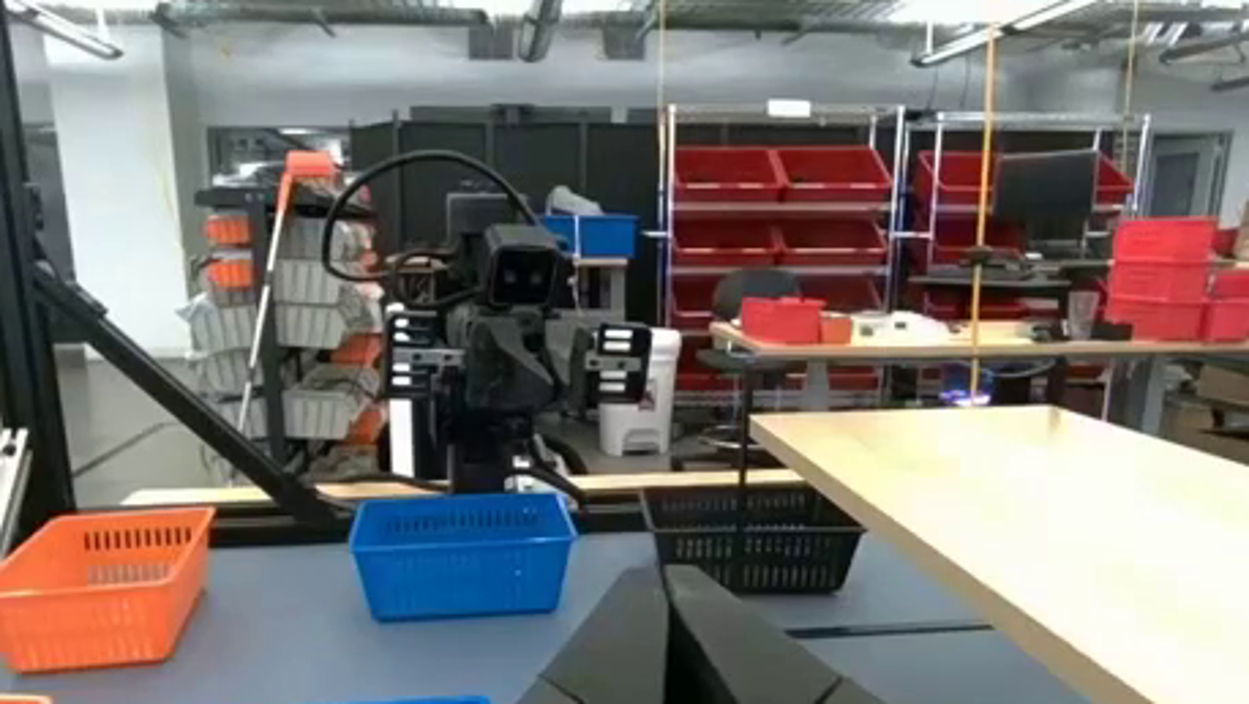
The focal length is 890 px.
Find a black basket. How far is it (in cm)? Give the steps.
Pixel: (800, 536)
Edge pixels: (655, 540), (860, 540)
Span in pixels = 860 - 655 = 205 px
Actual span: about 13.9 cm
Distance from the camera = focal length * actual span / span in pixels = 890 * 13.9 / 205 = 60.3 cm
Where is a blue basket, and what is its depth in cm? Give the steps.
Pixel: (462, 555)
Edge pixels: (359, 561), (569, 550)
Span in pixels = sqrt((569 - 359)^2 + (561 - 550)^2) = 210 px
Actual span: about 13.5 cm
Distance from the camera = focal length * actual span / span in pixels = 890 * 13.5 / 210 = 57.2 cm
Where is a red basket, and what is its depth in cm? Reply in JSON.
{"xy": [830, 173], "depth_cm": 380.4}
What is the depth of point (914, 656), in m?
0.519
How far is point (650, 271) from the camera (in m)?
3.753
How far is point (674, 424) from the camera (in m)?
3.631
